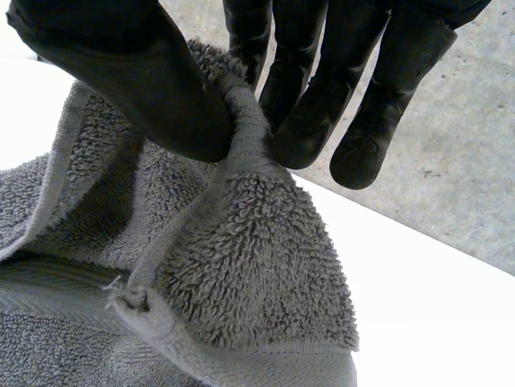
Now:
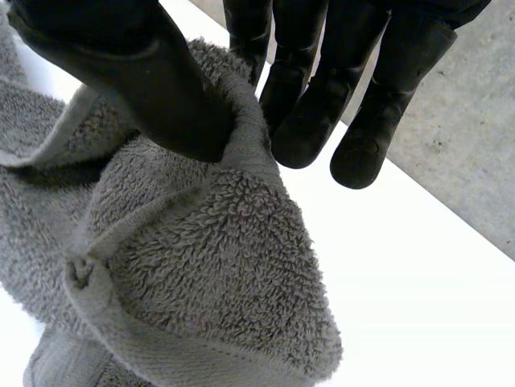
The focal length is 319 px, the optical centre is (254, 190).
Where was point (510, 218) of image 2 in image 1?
[391, 191]
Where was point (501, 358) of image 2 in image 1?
[416, 307]
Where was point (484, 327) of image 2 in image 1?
[397, 286]
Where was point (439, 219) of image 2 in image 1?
[338, 208]
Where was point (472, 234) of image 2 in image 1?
[368, 213]
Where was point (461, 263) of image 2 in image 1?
[365, 239]
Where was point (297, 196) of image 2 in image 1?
hidden
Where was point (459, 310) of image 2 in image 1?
[373, 278]
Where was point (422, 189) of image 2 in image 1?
[318, 186]
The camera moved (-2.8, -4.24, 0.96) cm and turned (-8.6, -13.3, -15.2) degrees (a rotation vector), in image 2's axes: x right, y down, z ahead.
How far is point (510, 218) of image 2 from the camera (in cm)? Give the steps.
Match in image 1: (391, 191)
Lens distortion: small
With the camera's turn undone = (391, 191) rotated by (8.6, 13.3, 15.2) degrees = (491, 192)
Parallax in y = 192 - 218 = -26 px
Pixels from centre = 192 - 190 = 2 px
Depth = (focal length · move down - pixels from centre · move ahead) / parallax = (319 · (-4.24) - 2 · 0.96) / (-26) = (-1352.56 - 1.92) / (-26) = -1354.48 / (-26) = 52.1 cm
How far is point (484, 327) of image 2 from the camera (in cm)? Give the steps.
Match in image 1: (397, 286)
Lens distortion: small
With the camera's turn undone = (397, 286) rotated by (8.6, 13.3, 15.2) degrees = (459, 292)
Parallax in y = 292 - 327 = -35 px
Pixels from centre = 292 - 190 = 102 px
Depth = (focal length · move down - pixels from centre · move ahead) / parallax = (319 · (-4.24) - 102 · 0.96) / (-35) = (-1352.56 - 97.92) / (-35) = -1450.48 / (-35) = 41.4 cm
